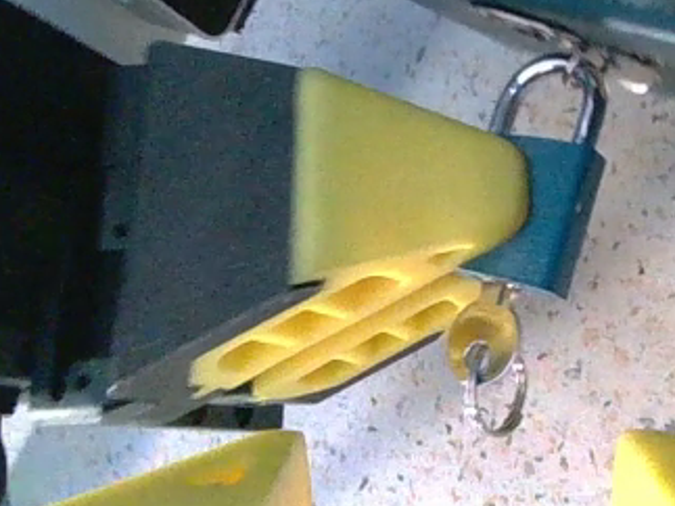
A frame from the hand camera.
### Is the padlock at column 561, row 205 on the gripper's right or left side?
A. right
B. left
A

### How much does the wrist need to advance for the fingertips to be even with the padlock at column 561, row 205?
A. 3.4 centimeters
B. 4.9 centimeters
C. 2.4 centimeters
B

